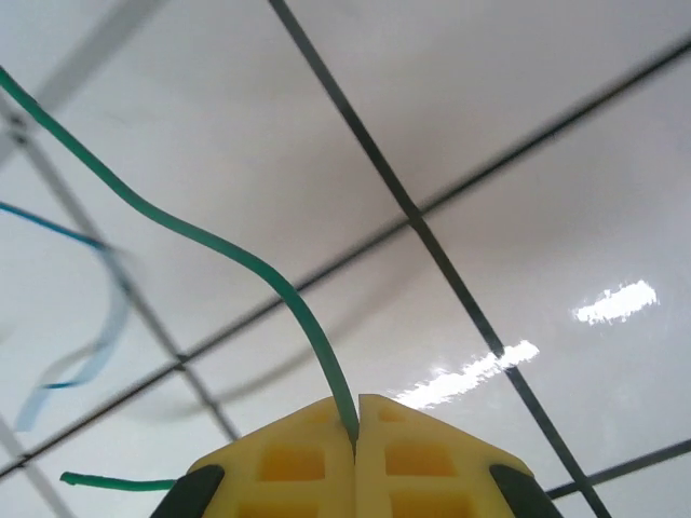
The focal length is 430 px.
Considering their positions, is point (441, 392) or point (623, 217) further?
point (441, 392)

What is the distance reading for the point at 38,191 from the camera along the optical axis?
0.15 meters

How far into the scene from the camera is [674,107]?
0.11 m

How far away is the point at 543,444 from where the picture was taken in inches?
5.24

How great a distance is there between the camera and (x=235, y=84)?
0.13 m

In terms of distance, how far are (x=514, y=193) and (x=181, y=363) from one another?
126 mm

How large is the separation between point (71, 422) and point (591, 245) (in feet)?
0.66

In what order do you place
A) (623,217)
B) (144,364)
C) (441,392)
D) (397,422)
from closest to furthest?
(397,422)
(623,217)
(441,392)
(144,364)

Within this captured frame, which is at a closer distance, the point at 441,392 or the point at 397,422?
the point at 397,422

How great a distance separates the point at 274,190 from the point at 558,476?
128mm

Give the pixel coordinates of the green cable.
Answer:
[216,244]

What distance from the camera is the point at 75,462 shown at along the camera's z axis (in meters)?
0.18

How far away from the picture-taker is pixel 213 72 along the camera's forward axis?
0.422 feet

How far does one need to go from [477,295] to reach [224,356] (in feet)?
0.29

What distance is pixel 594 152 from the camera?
0.11 meters

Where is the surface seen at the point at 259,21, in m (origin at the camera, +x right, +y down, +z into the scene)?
(-0.025, -0.070, 0.122)

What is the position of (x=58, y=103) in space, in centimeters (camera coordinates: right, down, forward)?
(-9.6, -5.4, 14.2)

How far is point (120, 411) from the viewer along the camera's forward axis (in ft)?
0.55
